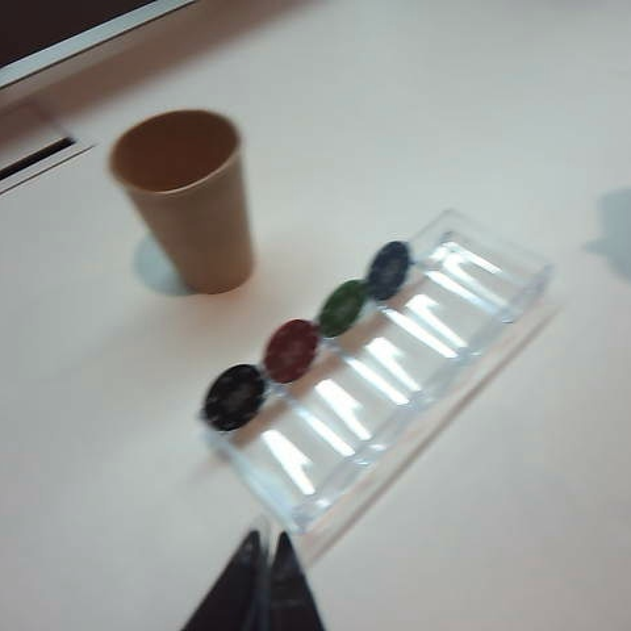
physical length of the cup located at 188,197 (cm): 11.0
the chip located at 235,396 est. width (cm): 3.7
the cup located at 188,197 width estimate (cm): 6.1
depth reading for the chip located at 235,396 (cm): 30.3
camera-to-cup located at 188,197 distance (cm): 30.9
